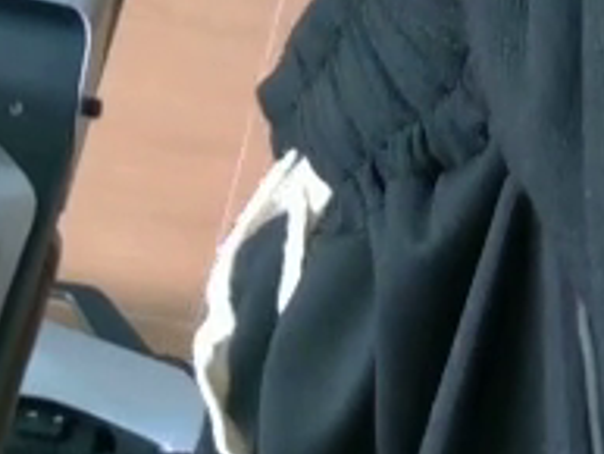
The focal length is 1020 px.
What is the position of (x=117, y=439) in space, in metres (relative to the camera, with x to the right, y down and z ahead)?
(-0.166, 0.201, 1.013)

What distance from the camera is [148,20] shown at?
5.085 ft

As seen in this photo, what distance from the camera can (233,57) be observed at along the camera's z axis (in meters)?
1.54

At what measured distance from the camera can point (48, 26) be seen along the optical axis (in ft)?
1.64

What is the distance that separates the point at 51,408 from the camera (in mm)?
1027

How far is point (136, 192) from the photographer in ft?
4.65

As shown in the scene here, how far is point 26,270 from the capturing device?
45.8 centimetres

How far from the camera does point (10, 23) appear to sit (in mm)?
498

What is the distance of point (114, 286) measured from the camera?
1349mm

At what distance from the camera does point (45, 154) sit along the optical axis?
0.48 m
